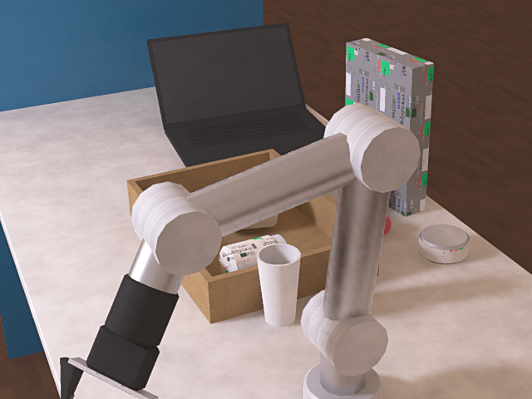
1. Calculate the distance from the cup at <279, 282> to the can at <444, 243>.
Roughly 34 cm
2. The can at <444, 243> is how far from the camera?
Roughly 151 cm
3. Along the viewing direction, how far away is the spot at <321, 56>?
Roughly 483 cm
